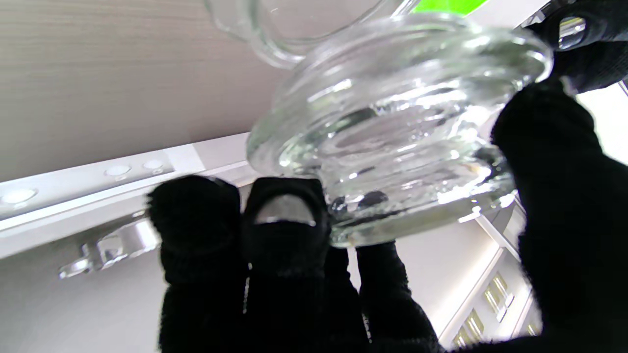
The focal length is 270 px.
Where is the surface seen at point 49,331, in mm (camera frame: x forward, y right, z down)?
(266, -276, 160)

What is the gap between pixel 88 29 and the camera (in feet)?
0.681

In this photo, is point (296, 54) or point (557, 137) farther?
point (296, 54)

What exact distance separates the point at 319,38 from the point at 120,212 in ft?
1.143

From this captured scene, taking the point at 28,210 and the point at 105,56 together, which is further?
the point at 28,210

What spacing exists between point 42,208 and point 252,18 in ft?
1.101

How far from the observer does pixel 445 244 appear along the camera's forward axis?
1.917 feet

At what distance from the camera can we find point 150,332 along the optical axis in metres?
0.297

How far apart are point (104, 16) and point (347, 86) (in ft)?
0.781

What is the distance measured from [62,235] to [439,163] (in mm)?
413

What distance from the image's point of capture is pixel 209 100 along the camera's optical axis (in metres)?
0.366

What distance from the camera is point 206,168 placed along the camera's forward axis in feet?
1.413

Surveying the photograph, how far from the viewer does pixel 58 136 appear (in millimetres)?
291

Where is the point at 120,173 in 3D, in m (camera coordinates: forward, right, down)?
(0.372, -0.280, -0.001)

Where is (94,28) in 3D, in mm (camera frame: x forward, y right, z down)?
(210, -180, -116)

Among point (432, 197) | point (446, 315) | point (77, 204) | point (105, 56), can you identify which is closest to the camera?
point (432, 197)

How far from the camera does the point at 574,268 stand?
0.165ft

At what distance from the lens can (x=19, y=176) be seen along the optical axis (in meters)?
0.316

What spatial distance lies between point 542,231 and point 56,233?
0.438 metres

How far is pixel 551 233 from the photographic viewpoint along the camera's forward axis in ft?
0.183

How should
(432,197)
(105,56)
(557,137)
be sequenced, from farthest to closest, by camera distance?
(105,56) > (432,197) > (557,137)

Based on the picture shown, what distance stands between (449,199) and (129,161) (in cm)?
43.5

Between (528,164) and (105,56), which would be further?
(105,56)
